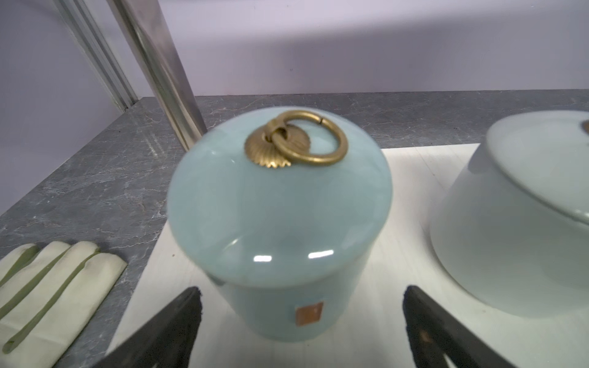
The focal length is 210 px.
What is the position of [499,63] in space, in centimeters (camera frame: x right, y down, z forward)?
(43.7, -24.0, 44.6)

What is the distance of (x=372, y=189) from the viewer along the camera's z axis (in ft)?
0.22

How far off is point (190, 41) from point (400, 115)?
450 mm

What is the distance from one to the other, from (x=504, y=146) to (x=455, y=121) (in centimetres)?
35.9

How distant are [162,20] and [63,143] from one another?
430 mm

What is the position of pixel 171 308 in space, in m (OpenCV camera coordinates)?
(-0.048, 0.045, 0.079)

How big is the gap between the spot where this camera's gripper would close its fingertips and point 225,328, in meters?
0.05

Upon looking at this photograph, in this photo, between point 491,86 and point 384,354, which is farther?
point 491,86

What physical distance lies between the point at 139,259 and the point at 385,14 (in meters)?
0.54

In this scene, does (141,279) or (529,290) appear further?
(141,279)

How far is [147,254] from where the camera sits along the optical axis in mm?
217

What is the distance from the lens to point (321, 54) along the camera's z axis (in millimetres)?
443

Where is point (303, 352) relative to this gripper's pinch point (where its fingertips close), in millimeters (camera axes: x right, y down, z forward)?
(3, 33, 13)

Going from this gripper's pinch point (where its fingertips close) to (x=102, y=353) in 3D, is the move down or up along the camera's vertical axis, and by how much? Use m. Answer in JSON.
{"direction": "down", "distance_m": 0.076}

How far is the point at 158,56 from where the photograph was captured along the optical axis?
5.08 inches

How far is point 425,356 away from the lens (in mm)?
80

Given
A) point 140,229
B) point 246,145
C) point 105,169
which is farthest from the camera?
point 105,169

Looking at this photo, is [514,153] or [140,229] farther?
[140,229]

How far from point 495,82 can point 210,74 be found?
65.1cm

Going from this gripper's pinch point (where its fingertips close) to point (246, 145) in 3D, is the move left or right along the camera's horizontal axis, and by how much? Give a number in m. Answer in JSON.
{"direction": "left", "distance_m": 0.018}

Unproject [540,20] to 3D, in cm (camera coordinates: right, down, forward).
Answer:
(46.8, -29.1, 39.7)

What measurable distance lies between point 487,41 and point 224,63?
1.809 feet

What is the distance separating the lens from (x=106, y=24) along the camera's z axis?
0.42m

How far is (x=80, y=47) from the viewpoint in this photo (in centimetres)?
40.8

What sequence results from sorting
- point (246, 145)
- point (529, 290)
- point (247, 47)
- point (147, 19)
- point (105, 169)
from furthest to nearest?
point (247, 47) > point (105, 169) > point (147, 19) > point (529, 290) > point (246, 145)

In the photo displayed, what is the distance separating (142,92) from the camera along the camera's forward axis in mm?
504

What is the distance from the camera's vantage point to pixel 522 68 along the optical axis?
451mm
